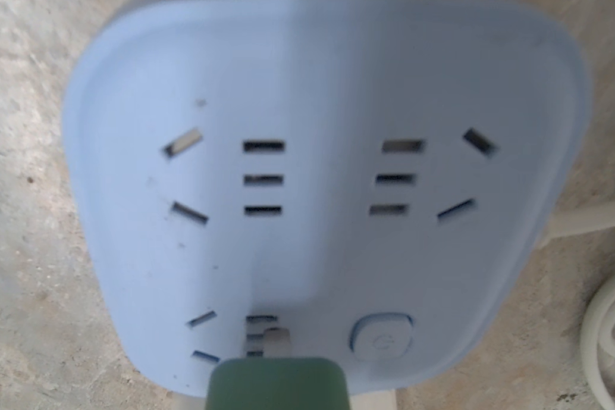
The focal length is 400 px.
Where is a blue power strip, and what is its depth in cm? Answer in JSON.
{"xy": [324, 73], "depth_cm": 7.0}
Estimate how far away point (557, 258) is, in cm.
14.7
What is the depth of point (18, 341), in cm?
13.7
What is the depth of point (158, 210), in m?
0.09
